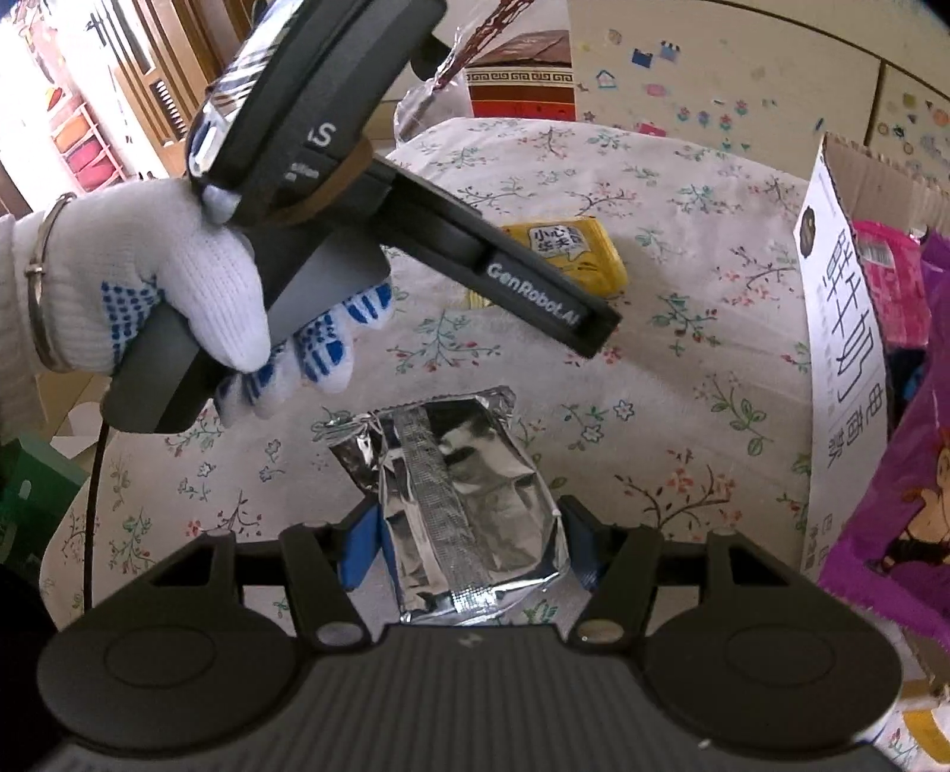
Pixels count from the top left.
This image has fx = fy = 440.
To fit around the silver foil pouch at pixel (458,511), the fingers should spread 4.6 centimeters.
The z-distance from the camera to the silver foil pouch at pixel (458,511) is 12.0 centimeters.
